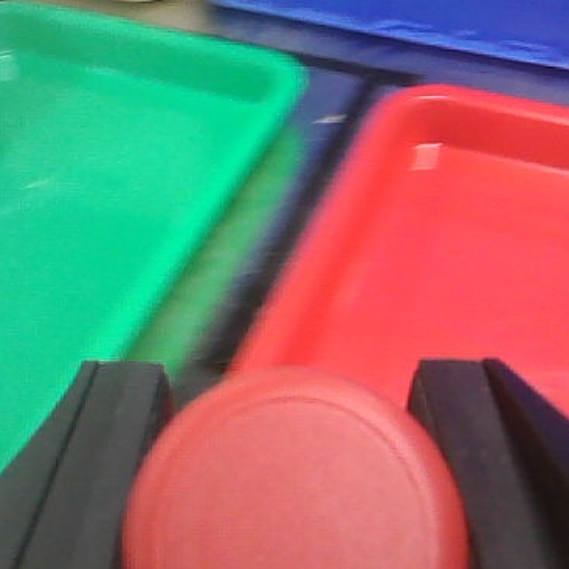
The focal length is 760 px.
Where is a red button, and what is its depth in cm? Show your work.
Pixel: (295, 501)
Opposite edges: (135, 488), (455, 488)
Size in pixels = 455 − 135 = 320 px
True size ≈ 3.5 cm
Distance from the camera = focal length × true size / size in pixels = 760 × 3.5 / 320 = 8.3 cm
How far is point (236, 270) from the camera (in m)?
0.406
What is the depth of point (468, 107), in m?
0.455
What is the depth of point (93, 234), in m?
0.428
